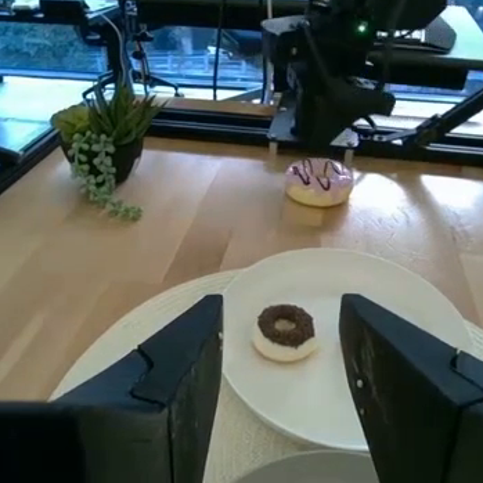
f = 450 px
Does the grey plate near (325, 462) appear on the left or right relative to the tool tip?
right
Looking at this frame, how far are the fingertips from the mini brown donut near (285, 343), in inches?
9.0 in
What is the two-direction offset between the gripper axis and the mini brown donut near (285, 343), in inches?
0.8 in right, 5.1 in down
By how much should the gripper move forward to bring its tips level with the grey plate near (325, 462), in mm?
103 mm
